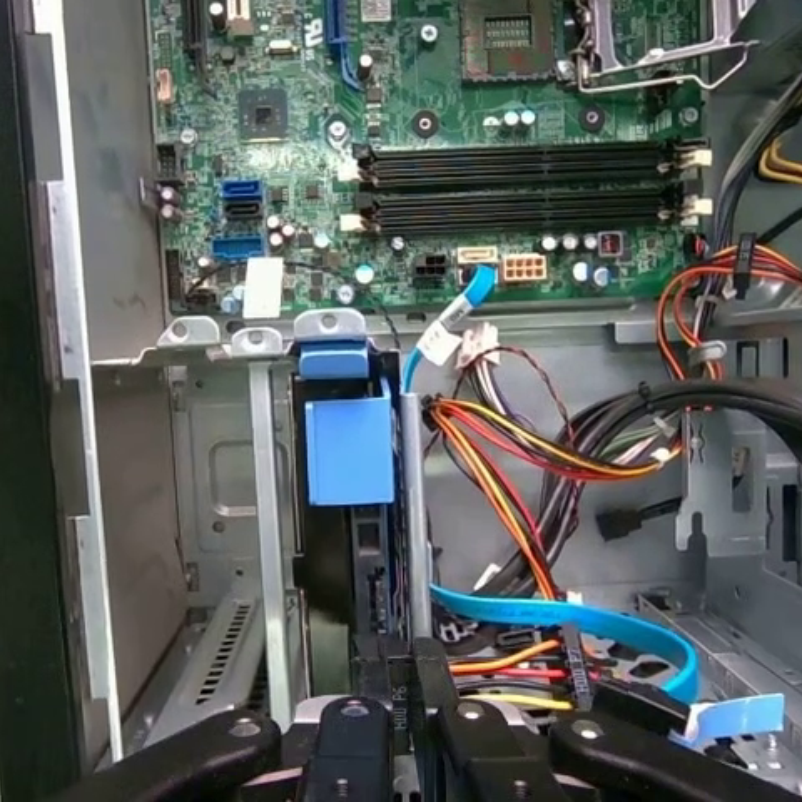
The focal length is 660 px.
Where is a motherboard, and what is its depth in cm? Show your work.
Location: (381, 149)
Opposite edges: (157, 157), (692, 157)
Span in the image = 692 − 157 = 535 px
Actual span ≈ 23.2 cm
Distance = focal length × actual span / span in the image = 660 × 23.2 / 535 = 28.6 cm
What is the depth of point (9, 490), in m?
0.146
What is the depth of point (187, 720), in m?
0.202
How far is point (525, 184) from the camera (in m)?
0.294
